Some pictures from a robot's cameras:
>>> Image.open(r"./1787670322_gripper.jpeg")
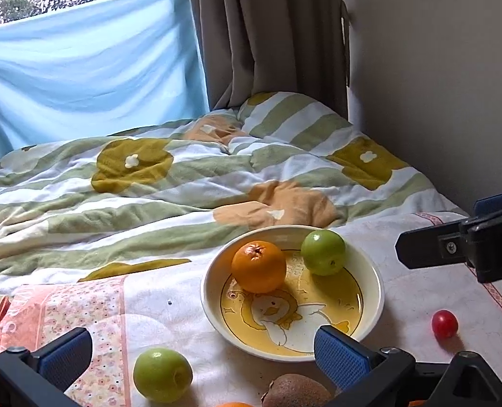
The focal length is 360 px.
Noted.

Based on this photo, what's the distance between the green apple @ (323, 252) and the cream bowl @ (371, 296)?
7.5 centimeters
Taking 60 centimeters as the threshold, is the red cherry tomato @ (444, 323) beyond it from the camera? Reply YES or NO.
NO
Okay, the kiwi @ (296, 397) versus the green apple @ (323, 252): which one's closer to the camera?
The kiwi
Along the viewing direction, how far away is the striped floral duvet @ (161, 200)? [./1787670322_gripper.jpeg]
90.3 centimeters
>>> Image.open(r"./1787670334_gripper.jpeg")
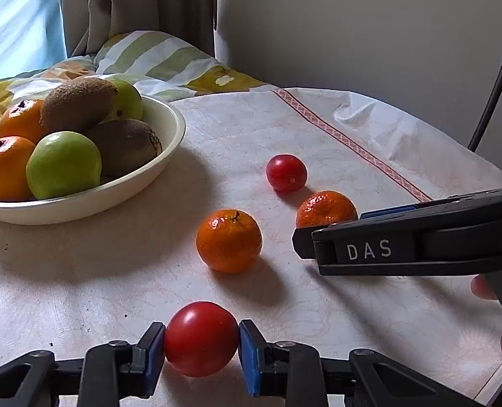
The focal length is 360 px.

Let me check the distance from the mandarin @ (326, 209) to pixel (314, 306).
6.1 centimeters
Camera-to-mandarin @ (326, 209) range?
21.8 centimeters
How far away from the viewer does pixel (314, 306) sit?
19.4 centimeters
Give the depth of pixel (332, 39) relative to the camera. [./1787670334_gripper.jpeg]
96.1 centimeters
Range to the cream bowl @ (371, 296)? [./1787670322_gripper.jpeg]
37.2 centimeters
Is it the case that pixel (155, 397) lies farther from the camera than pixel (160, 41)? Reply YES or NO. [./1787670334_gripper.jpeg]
NO
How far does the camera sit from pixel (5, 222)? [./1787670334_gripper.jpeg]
21.7 centimeters
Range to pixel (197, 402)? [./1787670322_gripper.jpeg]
29.7 centimeters
